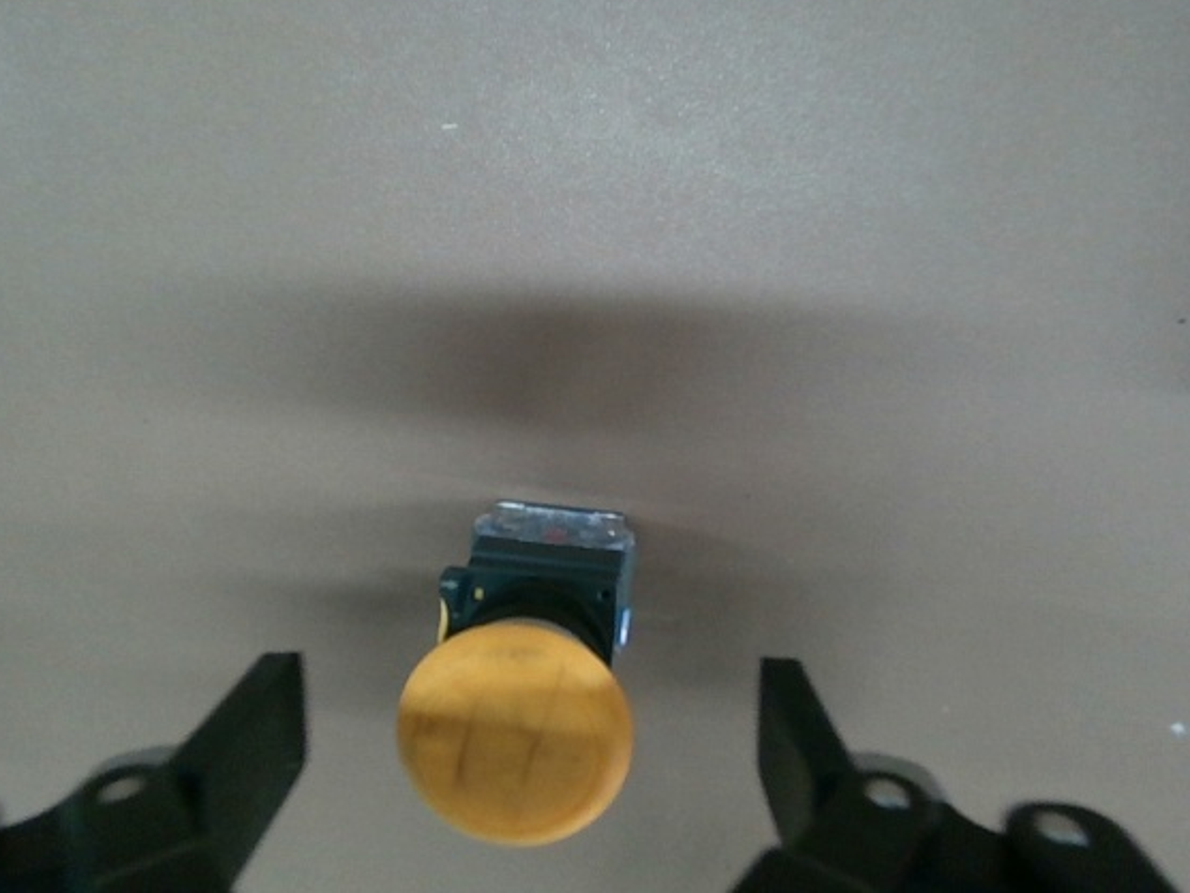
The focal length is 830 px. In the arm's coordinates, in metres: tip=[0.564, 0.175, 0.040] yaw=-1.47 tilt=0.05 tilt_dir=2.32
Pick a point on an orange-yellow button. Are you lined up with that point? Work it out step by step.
Orange-yellow button: pixel (514, 733)
Spot straight below the gripper: (539, 684)
Error right in the image ≈ -0.001 m
Error up in the image ≈ 0.008 m (measured parallel to the ground, though from here the point appears below the landing spot)
Image right, in the arm's axes = (cos(yaw), sin(yaw)) = (cos(-1.47), sin(-1.47)) = (0.101, -0.995)
Image up, in the arm's axes = (-sin(yaw), cos(yaw)) = (0.995, 0.101)
Move = error right × image right + error up × image up = -0.001 × (0.101, -0.995) + 0.008 × (0.995, 0.101) = (0.008, 0.002) m
New position = tip + move = (0.564, 0.175) + (0.008, 0.002) = (0.572, 0.177) m
Distance to move = √(0.008² + 0.002²) = 0.008 m
Lined up (within 0.02 m)? 0.008 < 0.02, so yes
